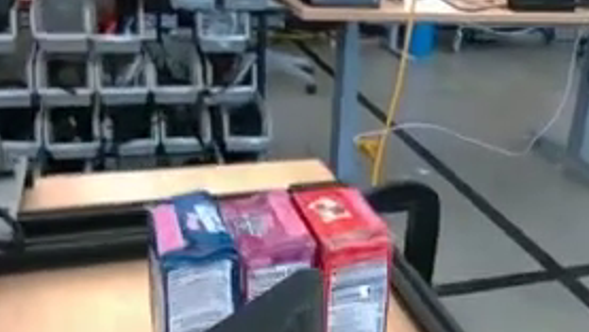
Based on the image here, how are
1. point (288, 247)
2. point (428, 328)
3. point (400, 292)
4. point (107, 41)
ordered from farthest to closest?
point (107, 41) → point (400, 292) → point (428, 328) → point (288, 247)

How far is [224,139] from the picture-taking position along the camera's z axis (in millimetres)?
2306

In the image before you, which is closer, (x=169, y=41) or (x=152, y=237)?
(x=152, y=237)

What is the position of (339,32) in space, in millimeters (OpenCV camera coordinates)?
(167, -475, 2473)

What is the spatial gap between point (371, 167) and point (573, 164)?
93.0cm

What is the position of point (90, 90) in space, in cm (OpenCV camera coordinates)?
(-59.1, -22.2, 213.3)

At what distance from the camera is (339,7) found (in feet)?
7.12

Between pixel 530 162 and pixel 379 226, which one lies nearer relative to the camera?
pixel 379 226

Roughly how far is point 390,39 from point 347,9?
254.8 centimetres

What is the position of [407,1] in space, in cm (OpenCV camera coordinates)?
(38.6, -55.7, 230.6)

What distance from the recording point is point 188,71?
2.24m

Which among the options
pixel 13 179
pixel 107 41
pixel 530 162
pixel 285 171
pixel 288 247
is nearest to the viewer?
pixel 288 247

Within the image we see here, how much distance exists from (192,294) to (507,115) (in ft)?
11.63

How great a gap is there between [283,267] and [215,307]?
0.04 metres

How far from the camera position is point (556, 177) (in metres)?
2.92

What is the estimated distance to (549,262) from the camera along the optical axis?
2.24 meters

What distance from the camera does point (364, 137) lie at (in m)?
3.19

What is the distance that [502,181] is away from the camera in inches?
112.77

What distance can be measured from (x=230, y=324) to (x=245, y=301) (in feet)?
0.97

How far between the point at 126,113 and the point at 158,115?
0.10 metres

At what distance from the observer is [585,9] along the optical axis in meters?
2.44

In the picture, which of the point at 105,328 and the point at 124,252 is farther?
the point at 124,252

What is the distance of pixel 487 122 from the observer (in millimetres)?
3591
